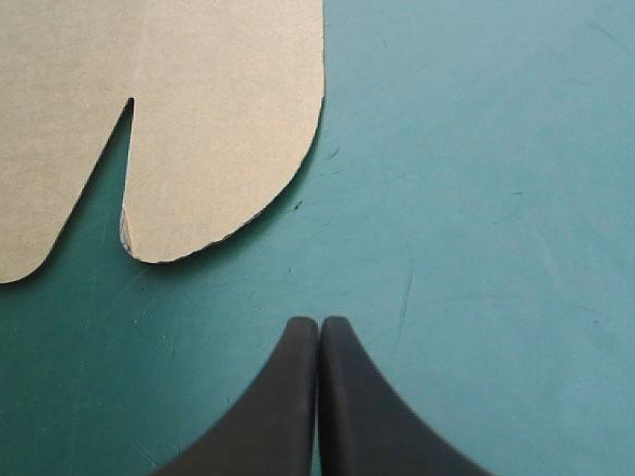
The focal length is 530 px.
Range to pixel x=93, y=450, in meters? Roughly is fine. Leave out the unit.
0.22

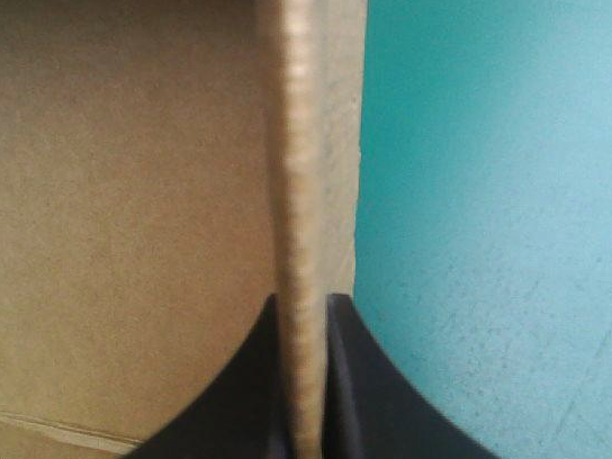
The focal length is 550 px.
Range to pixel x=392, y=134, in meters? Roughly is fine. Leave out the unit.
0.42

